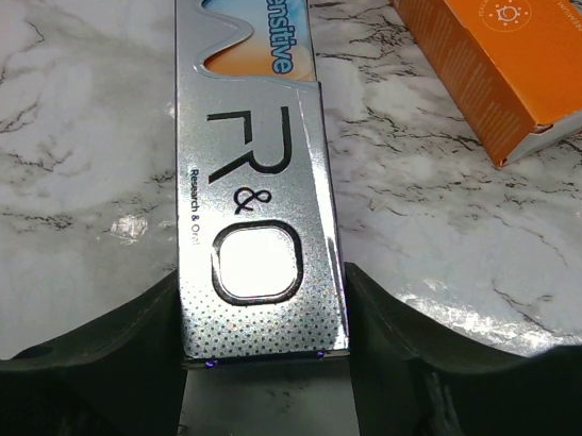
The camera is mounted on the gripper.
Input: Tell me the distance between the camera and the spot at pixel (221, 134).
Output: The spot at pixel (221, 134) appears at a camera distance of 134 millimetres.
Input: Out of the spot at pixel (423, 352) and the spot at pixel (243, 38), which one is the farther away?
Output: Of the spot at pixel (423, 352) and the spot at pixel (243, 38), the more distant from the viewpoint is the spot at pixel (243, 38).
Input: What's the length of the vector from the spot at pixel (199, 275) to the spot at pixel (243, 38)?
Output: Measured in 3D, the distance from the spot at pixel (199, 275) to the spot at pixel (243, 38) is 83 millimetres.
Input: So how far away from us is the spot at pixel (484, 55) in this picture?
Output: The distance between the lens and the spot at pixel (484, 55) is 139 millimetres.
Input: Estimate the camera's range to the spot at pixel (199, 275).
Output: The spot at pixel (199, 275) appears at a camera distance of 122 millimetres.
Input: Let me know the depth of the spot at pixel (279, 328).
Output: In camera coordinates, the spot at pixel (279, 328) has a depth of 116 millimetres.
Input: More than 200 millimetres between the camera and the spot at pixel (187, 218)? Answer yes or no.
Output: No
